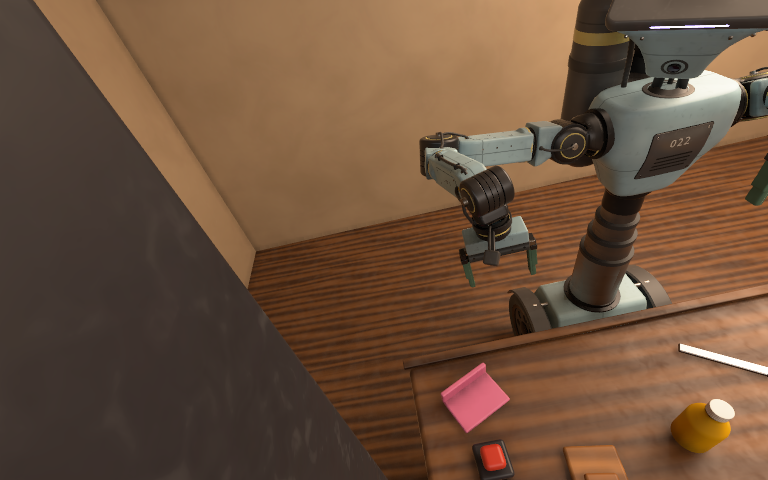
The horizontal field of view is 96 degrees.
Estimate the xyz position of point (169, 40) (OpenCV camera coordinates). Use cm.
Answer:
(-100.4, -93.4, 163.3)

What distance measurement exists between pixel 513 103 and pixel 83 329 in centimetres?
225.7

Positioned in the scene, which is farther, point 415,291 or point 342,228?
point 342,228

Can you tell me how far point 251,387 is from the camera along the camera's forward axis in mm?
213

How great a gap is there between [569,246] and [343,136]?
1.473 m

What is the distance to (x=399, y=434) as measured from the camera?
149.3 centimetres

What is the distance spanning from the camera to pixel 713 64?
2.017 m

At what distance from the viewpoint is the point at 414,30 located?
1.723m

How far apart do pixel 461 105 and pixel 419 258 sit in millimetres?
938

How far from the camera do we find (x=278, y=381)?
0.829 feet

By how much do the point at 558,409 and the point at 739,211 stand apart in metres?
2.108

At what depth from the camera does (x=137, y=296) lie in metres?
0.141

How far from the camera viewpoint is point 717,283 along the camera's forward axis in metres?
1.704

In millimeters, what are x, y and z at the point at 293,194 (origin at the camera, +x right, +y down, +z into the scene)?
(-590, -297, 2276)

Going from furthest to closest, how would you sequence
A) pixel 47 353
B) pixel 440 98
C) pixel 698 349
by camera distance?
pixel 440 98, pixel 698 349, pixel 47 353

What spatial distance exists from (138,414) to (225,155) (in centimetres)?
216.3

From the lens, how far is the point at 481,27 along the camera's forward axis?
5.737 ft

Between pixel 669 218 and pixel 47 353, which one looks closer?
pixel 47 353

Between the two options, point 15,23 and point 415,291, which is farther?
point 415,291

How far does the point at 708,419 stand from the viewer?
24.30 inches

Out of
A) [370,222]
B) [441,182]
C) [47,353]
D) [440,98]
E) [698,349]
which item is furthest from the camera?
[370,222]

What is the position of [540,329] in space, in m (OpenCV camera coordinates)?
(0.609, 0.348, 1.358)

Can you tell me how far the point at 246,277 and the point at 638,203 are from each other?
214.1cm
